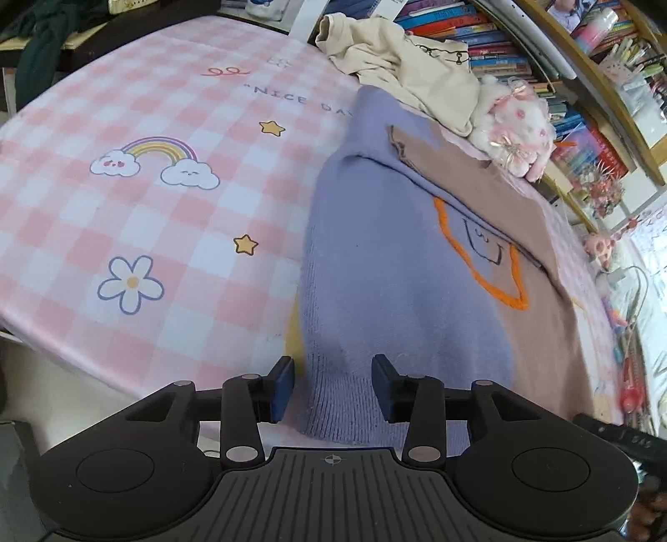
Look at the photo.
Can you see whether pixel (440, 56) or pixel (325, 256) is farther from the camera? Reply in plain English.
Comparing pixel (325, 256) and pixel (440, 56), the more distant object is pixel (440, 56).

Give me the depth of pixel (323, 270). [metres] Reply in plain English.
Measured from the camera, pixel (323, 270) is 0.185 metres away.

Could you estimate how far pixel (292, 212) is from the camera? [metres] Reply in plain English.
Pixel (292, 212) sits 0.222 metres from the camera.

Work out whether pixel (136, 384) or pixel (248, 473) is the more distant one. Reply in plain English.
For pixel (136, 384) versus pixel (248, 473), the deeper object is pixel (136, 384).

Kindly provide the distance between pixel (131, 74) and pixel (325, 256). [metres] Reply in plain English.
As the crow flies, pixel (131, 74) to pixel (325, 256) is 0.301 metres.

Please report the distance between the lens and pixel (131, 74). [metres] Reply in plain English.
The distance from the camera to pixel (131, 74) is 0.222 metres.

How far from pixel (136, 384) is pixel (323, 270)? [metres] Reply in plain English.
Straight-line distance, pixel (323, 270) to pixel (136, 384): 0.123 metres.

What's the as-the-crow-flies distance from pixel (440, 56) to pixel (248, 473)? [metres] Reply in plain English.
The segment joining pixel (440, 56) and pixel (248, 473) has a length of 0.656 metres.

